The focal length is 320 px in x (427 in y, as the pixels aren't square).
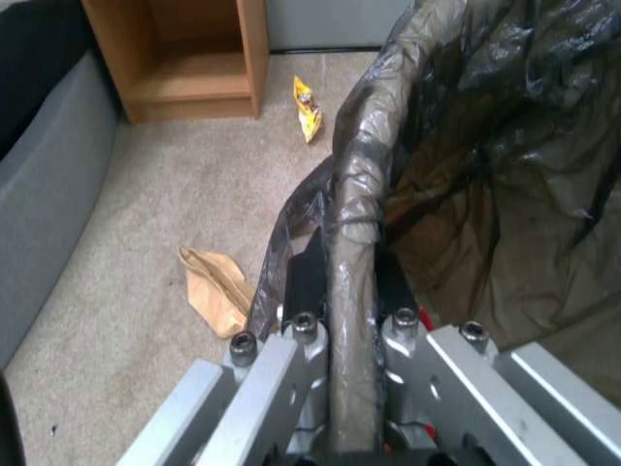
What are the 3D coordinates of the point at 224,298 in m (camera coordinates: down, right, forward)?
(0.087, -0.160, 0.593)

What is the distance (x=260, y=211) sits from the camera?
73.9 centimetres

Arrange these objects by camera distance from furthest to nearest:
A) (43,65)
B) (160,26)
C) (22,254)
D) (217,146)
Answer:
1. (160,26)
2. (217,146)
3. (43,65)
4. (22,254)

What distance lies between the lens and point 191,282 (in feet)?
2.040

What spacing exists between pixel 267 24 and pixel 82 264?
77.3 cm

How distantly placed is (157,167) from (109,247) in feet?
0.683

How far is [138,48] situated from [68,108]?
31.0cm

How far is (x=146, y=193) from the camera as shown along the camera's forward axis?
2.552 ft

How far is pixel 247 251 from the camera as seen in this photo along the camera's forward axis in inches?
26.81

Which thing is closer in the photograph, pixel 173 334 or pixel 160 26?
pixel 173 334

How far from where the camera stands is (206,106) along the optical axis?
925 mm

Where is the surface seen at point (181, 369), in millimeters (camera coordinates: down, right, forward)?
(174, -227, 556)

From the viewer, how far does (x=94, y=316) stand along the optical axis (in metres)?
0.612

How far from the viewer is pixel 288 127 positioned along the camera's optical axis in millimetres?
901

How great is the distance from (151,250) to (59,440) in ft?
0.961

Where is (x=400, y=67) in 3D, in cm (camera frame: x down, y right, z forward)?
(-5.4, 3.8, 13.5)

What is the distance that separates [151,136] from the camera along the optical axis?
894 millimetres

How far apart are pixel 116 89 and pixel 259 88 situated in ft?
1.351

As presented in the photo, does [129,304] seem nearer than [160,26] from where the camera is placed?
Yes

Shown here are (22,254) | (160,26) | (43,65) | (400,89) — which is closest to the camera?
(400,89)

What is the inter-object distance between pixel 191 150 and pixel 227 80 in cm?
19.7

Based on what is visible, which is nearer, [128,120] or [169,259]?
[169,259]

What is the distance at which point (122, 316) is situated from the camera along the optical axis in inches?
23.97
